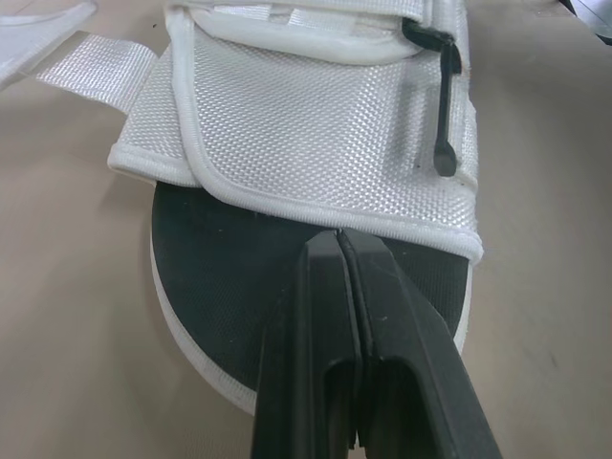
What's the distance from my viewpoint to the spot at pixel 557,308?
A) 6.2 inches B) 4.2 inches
B) 4.2 inches
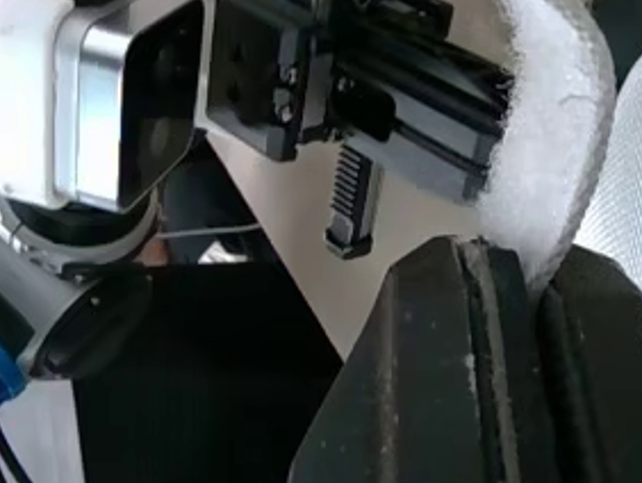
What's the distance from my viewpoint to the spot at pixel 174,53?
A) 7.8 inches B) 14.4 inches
A) 7.8 inches
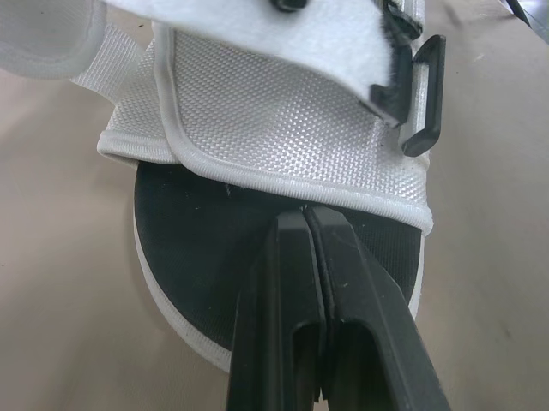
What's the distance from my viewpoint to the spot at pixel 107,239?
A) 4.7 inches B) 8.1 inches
A) 4.7 inches
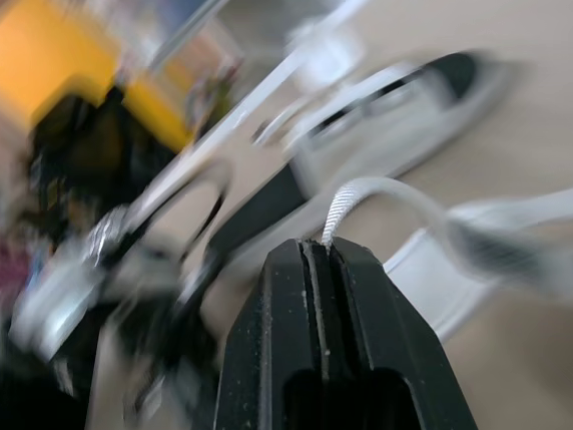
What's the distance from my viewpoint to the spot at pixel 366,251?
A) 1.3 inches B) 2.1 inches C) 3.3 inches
C) 3.3 inches
